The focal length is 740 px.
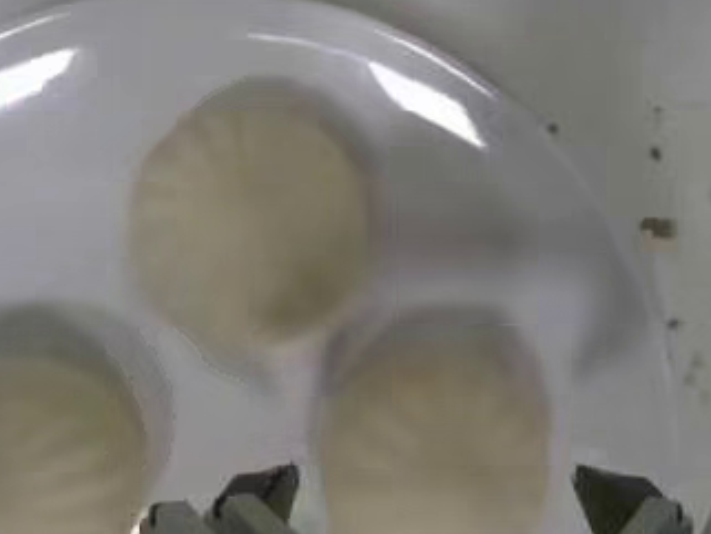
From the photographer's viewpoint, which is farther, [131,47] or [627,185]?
[627,185]

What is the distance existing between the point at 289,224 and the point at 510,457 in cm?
11.9

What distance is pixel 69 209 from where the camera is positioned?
0.257 meters

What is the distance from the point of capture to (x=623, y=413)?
10.76 inches

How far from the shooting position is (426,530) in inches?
10.46

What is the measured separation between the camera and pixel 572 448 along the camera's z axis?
0.272m

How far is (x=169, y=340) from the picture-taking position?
26.1 cm

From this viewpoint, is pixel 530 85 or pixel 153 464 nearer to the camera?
pixel 153 464

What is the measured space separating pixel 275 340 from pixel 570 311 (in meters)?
0.110

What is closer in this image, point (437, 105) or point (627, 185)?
point (437, 105)

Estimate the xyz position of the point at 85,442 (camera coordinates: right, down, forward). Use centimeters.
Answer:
(-8.3, 5.4, 22.9)

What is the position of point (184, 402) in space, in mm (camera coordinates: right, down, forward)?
(-60, 48, 260)

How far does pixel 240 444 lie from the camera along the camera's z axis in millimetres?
262

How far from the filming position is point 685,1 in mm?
304

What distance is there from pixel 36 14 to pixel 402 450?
0.667 feet

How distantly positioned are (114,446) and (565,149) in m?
0.200

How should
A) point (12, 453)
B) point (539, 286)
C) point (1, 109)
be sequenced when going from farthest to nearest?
1. point (539, 286)
2. point (1, 109)
3. point (12, 453)

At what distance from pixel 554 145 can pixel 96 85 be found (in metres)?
0.160

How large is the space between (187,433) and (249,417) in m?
0.022

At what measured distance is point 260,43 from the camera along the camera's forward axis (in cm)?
25.7

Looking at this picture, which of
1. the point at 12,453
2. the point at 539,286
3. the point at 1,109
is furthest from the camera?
the point at 539,286

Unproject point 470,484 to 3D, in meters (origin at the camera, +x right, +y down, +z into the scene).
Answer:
(0.043, 0.081, 0.268)

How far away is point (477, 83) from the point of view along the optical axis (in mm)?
261
